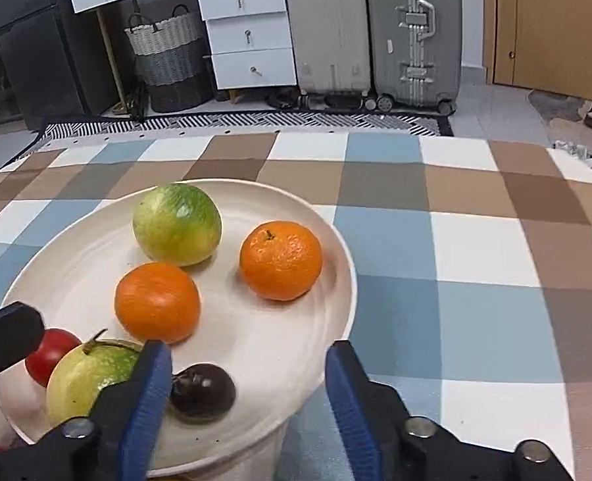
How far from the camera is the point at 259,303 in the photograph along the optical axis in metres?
0.208

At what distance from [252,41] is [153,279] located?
1.508 m

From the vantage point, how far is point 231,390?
0.511ft

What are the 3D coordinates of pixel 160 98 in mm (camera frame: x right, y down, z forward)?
(-601, -651, 1675)

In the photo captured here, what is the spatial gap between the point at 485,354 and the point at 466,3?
1.939 metres

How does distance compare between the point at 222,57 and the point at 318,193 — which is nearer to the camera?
the point at 318,193

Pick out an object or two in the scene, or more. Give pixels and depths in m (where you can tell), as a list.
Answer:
- tomato (50, 357)
- dark cherry (202, 391): 0.146 m
- plate (333, 272): 0.204 m

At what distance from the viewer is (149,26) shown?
1.423 meters

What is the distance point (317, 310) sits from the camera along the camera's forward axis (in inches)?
7.78

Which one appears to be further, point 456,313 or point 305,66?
point 305,66

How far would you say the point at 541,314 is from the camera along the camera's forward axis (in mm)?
188

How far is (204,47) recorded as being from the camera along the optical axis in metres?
1.624

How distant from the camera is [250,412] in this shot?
0.160 meters

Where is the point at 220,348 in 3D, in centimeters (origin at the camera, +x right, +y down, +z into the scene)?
(-3.6, 5.2, 18.9)

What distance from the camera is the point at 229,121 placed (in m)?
1.548

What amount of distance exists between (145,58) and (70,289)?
163.1cm

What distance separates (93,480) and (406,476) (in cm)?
6.2

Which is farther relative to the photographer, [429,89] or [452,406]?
[429,89]
